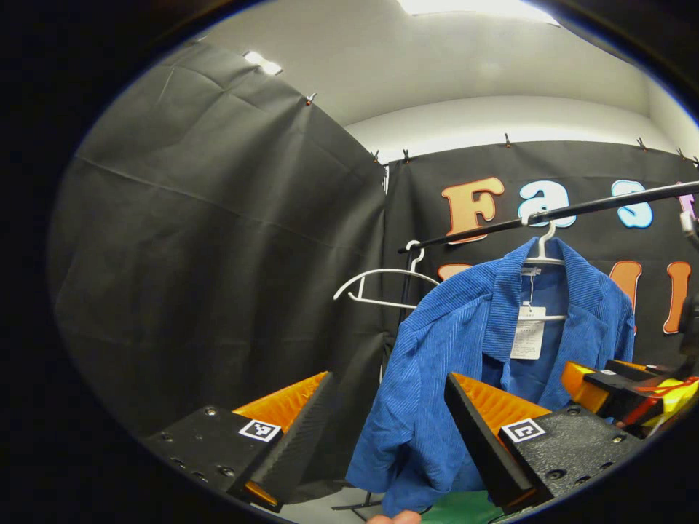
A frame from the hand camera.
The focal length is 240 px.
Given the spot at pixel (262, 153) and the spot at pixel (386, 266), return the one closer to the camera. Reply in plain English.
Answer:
It's the spot at pixel (262, 153).
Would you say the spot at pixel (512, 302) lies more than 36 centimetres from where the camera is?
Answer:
no
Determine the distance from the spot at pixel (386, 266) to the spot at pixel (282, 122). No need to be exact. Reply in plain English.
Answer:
Looks like 82 centimetres.
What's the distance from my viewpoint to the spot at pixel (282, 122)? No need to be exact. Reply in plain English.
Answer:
Around 65 centimetres.
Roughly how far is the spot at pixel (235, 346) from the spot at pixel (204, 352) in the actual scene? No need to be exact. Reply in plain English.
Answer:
About 9 centimetres, straight-line.
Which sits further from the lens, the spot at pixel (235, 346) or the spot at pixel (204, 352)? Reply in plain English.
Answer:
The spot at pixel (235, 346) is the more distant one.
